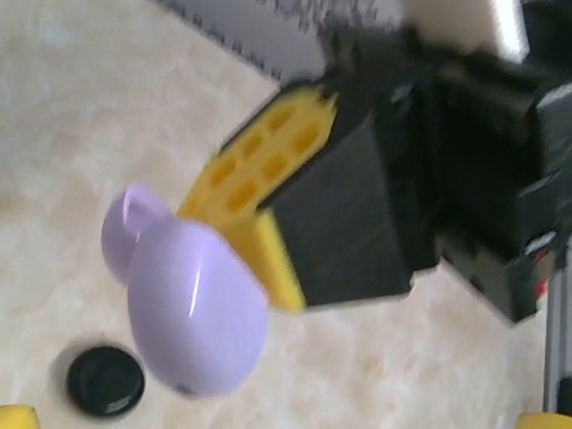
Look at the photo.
The estimated distance from the black case @ (106, 381) to point (151, 175) is 8 in.
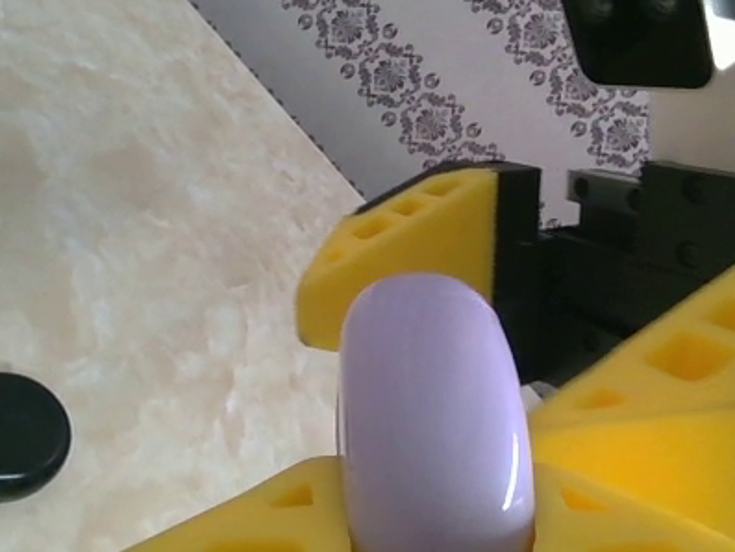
The estimated distance from point (102, 208) to the lilac round charging case @ (428, 475) is 15 in.
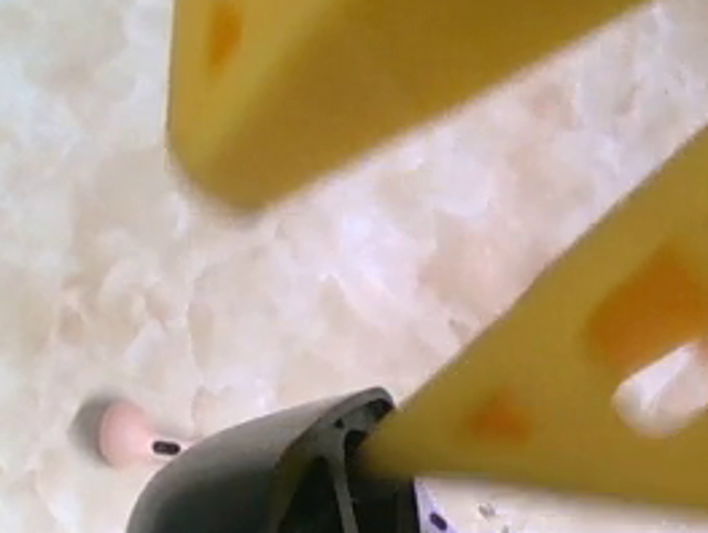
The estimated distance from point (407, 445) to point (103, 227) is 9 in.
